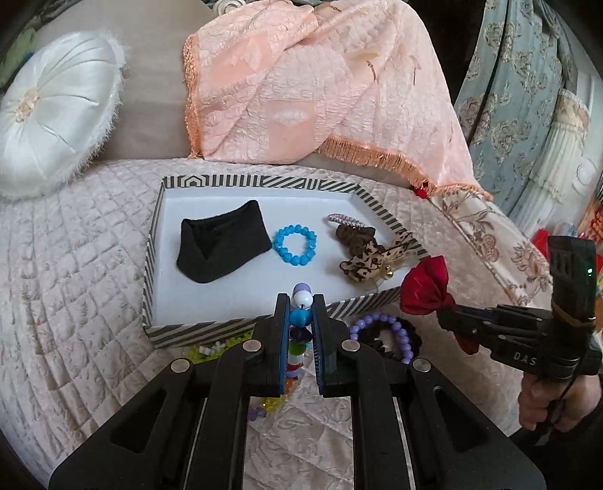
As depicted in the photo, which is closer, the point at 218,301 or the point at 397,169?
the point at 218,301

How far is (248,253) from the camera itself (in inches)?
8.95

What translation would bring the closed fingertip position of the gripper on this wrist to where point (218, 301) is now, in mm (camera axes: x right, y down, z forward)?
(-72, 13, 65)

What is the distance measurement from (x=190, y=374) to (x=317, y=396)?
0.13 m

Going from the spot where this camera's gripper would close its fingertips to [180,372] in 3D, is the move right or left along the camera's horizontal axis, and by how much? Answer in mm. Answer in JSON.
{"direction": "left", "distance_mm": 38}

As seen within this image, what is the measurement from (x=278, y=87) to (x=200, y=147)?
0.670ft

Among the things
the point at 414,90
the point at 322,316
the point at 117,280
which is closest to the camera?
the point at 322,316

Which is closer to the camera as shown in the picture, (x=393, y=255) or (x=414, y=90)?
(x=393, y=255)

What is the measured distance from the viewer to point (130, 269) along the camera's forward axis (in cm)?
19.3

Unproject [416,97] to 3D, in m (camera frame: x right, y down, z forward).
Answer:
(0.323, -0.411, 0.479)

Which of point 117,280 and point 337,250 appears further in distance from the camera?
point 337,250

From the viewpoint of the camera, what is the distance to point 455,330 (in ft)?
0.54

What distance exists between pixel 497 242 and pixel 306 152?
1.832ft

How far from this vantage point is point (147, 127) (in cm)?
37.9

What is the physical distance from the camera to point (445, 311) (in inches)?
6.92

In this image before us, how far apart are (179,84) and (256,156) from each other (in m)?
0.24

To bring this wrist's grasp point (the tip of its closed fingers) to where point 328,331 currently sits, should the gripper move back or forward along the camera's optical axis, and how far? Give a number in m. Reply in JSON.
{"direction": "back", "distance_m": 0.043}

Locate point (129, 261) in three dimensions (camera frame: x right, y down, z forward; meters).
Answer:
(-0.180, 0.015, 0.200)

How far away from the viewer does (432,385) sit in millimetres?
52

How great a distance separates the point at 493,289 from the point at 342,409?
41.1 cm

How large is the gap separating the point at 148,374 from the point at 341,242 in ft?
0.88

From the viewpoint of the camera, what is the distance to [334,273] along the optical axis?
0.26 meters

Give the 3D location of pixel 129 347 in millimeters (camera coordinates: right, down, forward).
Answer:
(-134, 79, 135)

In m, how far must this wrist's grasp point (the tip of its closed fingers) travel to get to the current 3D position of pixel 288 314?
0.03

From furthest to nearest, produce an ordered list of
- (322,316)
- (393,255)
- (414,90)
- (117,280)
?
(414,90) > (393,255) > (117,280) > (322,316)

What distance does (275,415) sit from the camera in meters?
0.13

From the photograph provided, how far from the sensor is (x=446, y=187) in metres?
0.62
